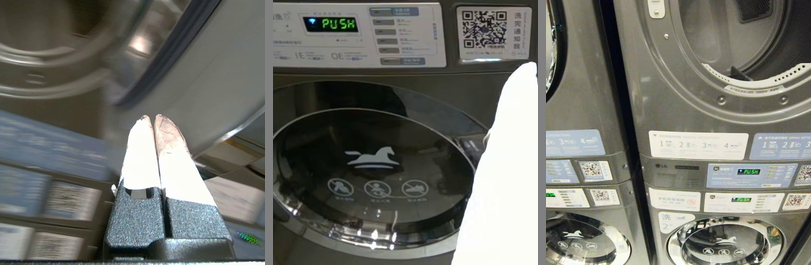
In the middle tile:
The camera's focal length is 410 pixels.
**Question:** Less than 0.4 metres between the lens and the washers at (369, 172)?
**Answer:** no

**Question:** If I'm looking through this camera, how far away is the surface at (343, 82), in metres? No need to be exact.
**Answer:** 0.67 metres or so.

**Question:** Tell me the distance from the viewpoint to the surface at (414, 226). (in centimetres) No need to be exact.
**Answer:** 96 centimetres or so.

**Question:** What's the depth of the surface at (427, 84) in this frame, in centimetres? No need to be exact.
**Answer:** It's about 63 centimetres away.

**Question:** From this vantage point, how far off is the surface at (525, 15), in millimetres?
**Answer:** Close to 528 millimetres.

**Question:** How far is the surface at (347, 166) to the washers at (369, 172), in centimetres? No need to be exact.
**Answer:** Somewhere around 4 centimetres.

